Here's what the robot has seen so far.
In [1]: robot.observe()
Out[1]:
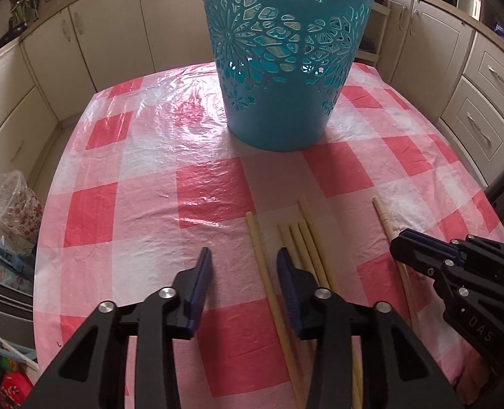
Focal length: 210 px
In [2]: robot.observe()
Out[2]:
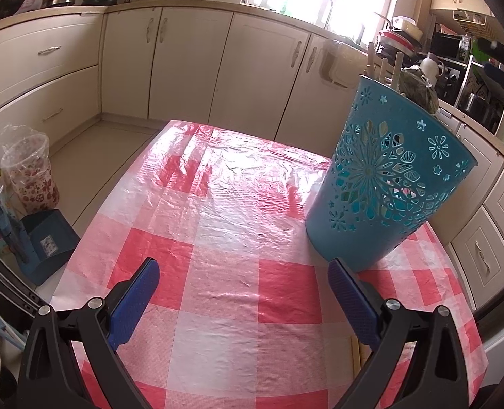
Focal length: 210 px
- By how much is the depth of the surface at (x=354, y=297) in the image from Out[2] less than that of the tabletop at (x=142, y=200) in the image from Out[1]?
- 6.6 cm
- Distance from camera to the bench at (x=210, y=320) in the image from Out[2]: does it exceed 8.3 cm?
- yes
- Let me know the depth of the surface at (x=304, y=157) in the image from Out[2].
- approx. 33.3 cm
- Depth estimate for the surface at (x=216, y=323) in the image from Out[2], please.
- approx. 12.2 cm
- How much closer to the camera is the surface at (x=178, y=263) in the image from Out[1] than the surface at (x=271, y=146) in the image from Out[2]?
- 20.0 cm
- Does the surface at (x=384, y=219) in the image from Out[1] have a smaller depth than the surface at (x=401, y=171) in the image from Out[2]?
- no
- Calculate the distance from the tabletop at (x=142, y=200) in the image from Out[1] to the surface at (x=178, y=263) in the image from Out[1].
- approx. 6.0 cm
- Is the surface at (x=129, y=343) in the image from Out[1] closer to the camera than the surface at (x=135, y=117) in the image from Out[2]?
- yes
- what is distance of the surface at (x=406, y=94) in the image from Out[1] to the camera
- approx. 65.7 cm
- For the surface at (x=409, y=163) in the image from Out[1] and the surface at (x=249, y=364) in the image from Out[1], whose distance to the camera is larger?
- the surface at (x=409, y=163) in the image from Out[1]
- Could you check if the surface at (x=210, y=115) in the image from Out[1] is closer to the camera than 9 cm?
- no
